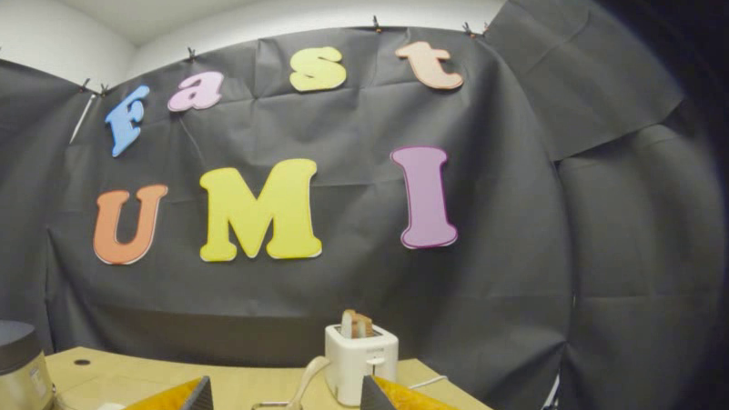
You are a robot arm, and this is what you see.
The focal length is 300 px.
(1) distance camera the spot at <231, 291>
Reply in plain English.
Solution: The z-distance from the camera to the spot at <231, 291> is 70.4 cm.
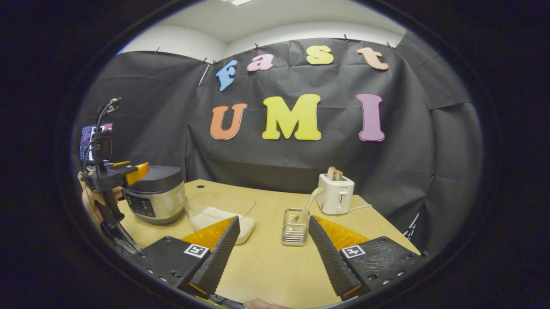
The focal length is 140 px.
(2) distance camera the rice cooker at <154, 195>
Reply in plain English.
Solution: The z-distance from the camera to the rice cooker at <154, 195> is 30.0 cm.
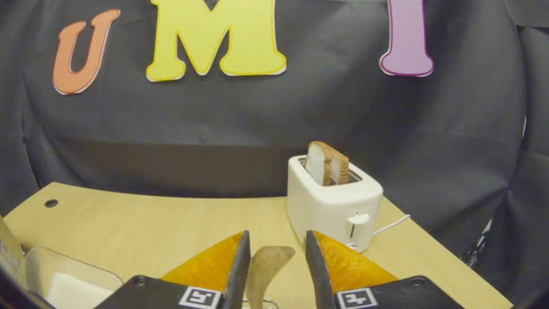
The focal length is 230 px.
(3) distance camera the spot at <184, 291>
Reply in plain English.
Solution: The z-distance from the camera to the spot at <184, 291> is 6.8 cm.
